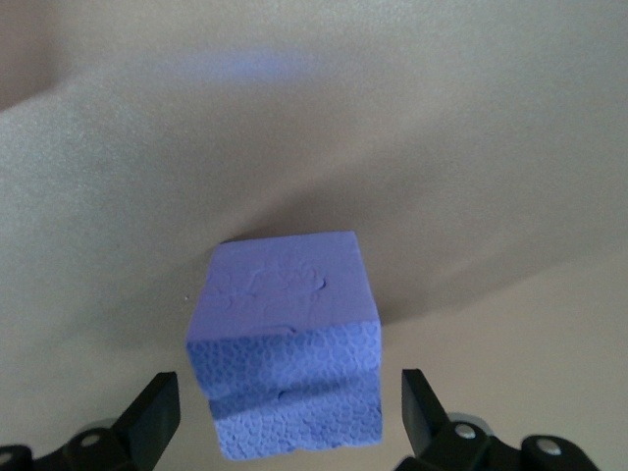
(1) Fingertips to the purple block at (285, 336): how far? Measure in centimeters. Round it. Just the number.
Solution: 6
